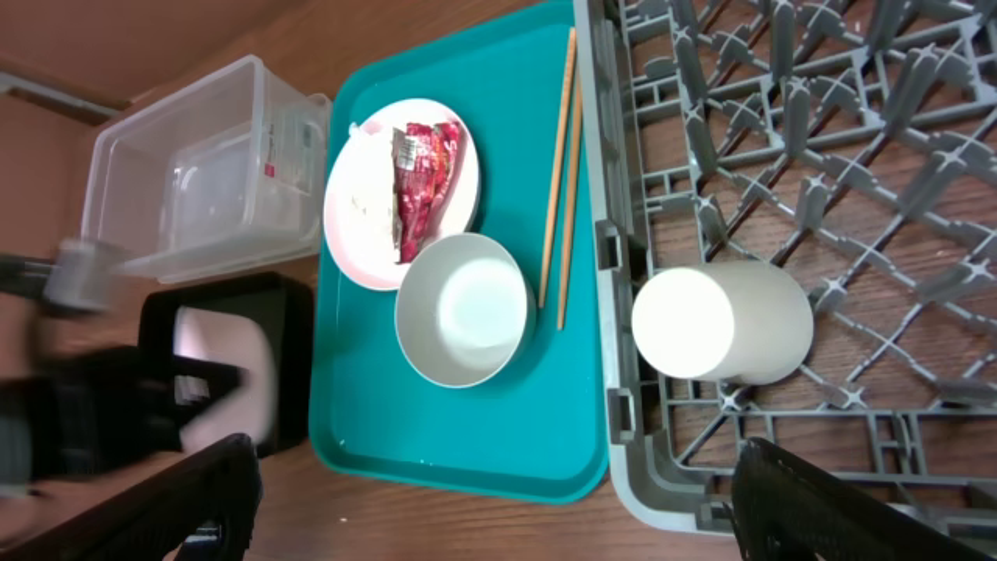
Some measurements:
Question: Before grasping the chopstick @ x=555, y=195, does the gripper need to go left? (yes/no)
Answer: no

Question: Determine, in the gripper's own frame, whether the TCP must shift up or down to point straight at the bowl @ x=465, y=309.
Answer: down

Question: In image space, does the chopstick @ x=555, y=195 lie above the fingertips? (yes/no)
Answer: yes

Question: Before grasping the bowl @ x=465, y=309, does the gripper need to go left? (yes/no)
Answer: yes

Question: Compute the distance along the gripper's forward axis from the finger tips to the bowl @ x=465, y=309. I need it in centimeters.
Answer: 31.5 cm

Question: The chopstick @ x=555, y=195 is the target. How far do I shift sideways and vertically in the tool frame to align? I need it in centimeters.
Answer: 4.7 cm to the right, 3.8 cm down

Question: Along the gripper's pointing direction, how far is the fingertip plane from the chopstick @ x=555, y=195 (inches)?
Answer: 13.0 in

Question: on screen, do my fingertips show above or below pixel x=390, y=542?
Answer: above

